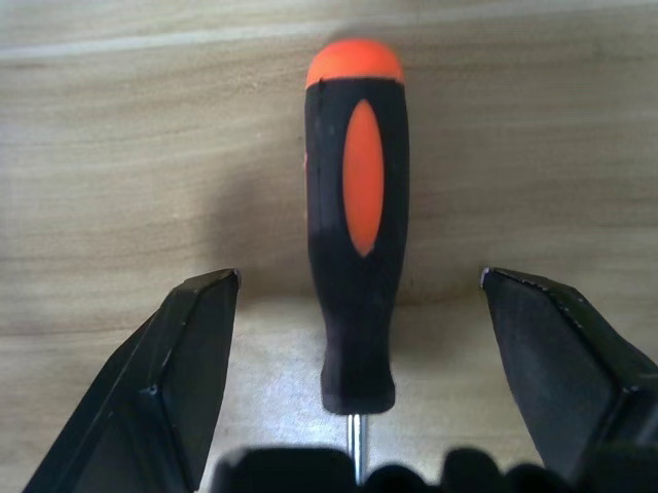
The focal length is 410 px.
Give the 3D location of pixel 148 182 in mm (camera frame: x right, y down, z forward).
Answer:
(-52, -19, 117)

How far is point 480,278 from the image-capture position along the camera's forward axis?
4.32 inches

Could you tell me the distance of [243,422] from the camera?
0.392 ft

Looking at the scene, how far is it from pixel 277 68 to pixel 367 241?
0.057m

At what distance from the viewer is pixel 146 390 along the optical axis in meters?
0.060

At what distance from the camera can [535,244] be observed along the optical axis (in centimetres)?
11.0

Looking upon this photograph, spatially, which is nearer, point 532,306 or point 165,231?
point 532,306

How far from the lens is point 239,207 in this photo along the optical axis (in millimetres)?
115

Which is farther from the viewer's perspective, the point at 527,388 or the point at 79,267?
the point at 79,267

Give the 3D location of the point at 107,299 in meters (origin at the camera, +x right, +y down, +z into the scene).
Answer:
(-0.066, 0.015, 0.120)

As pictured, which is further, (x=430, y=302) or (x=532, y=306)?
(x=430, y=302)

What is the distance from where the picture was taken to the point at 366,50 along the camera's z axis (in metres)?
0.092

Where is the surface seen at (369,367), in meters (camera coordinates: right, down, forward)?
(0.010, 0.028, 0.097)

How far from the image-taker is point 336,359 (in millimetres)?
98

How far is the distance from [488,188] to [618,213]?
0.115ft

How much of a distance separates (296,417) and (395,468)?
2.64 inches

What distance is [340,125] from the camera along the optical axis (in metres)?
0.090

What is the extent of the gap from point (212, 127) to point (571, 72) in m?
0.098

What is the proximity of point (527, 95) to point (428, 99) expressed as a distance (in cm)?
2.6

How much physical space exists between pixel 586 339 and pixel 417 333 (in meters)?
0.050

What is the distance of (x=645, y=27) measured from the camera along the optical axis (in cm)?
10.3
